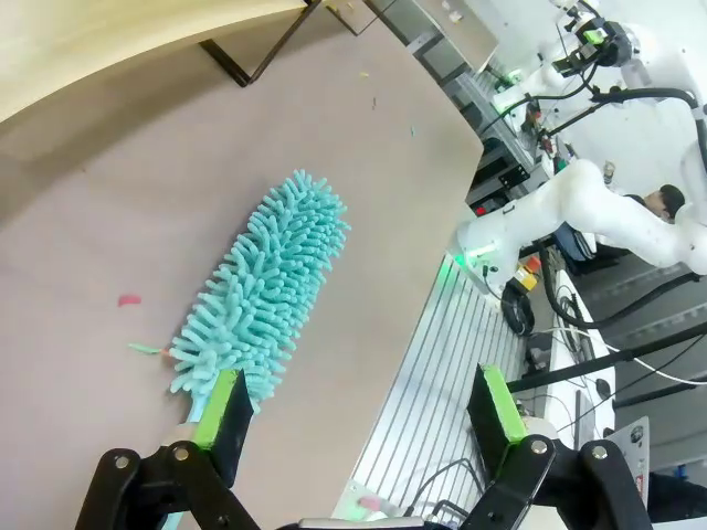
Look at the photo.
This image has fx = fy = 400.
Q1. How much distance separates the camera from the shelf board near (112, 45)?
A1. 21.4 centimeters

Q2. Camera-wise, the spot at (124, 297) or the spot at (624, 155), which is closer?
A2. the spot at (124, 297)

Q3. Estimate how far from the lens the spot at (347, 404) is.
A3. 44.9 centimeters

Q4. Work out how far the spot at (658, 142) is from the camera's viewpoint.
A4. 267.7 centimeters

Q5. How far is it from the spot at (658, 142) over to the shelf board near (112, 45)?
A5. 387.6 centimeters

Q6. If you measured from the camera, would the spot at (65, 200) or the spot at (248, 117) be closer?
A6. the spot at (65, 200)

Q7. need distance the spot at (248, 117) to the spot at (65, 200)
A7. 26.9 centimeters

